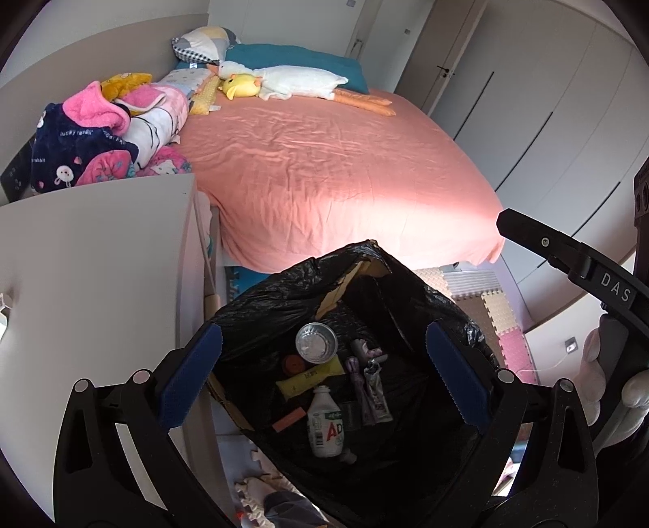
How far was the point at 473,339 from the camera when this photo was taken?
0.339 meters

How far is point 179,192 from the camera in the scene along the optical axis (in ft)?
0.824

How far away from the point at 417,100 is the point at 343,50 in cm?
100.2

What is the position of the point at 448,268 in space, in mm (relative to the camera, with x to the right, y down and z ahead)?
(738, 59, 1383)

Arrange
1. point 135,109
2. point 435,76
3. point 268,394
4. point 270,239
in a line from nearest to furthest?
point 268,394 < point 135,109 < point 270,239 < point 435,76

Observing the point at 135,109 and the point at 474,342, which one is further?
the point at 135,109

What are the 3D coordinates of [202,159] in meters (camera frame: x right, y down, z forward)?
(-0.391, -0.315, 0.680)

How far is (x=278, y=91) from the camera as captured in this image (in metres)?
1.116

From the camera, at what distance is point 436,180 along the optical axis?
3.346 feet

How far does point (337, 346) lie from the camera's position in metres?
0.493

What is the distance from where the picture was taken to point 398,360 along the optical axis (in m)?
0.474

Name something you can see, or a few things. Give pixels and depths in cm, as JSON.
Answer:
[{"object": "foil cup", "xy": [316, 343], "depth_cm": 46.1}, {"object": "black trash bag", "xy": [284, 293], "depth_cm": 33.6}, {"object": "yellow wrapper", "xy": [310, 376], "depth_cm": 42.6}, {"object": "white AD bottle", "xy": [325, 427], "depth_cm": 36.9}]

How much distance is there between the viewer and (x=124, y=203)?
220 mm

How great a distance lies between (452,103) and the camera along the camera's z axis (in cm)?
195.6

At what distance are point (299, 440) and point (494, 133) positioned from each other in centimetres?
238.3

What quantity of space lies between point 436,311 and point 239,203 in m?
0.583

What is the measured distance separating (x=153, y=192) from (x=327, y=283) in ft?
0.951

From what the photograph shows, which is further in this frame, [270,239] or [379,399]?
[270,239]
